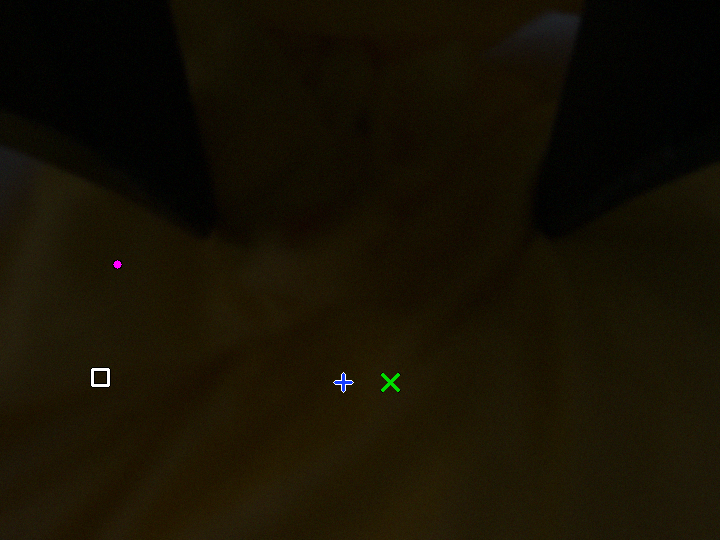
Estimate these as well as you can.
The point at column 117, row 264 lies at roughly 142 mm from the camera.
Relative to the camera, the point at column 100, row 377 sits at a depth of 141 mm.
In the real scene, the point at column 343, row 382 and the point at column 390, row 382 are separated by 12 mm, point to point.
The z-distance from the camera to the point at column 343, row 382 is 134 mm.
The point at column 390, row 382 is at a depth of 130 mm.
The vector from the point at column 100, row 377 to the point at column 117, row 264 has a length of 29 mm.
